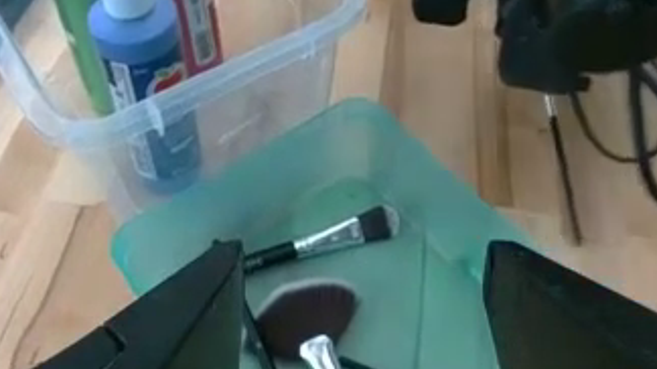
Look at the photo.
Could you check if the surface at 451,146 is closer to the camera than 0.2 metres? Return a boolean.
False
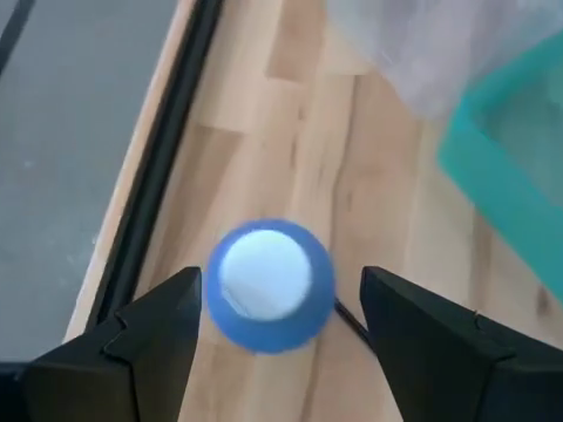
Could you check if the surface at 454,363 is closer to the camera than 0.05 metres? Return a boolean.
False
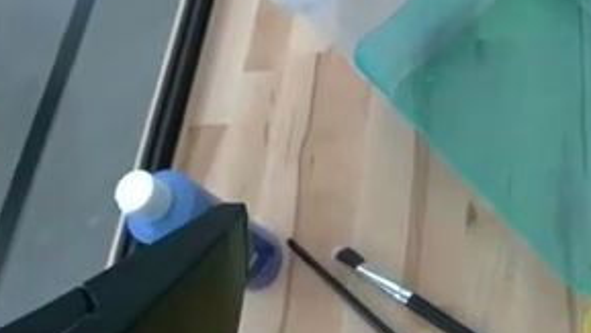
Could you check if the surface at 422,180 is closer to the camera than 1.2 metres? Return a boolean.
True
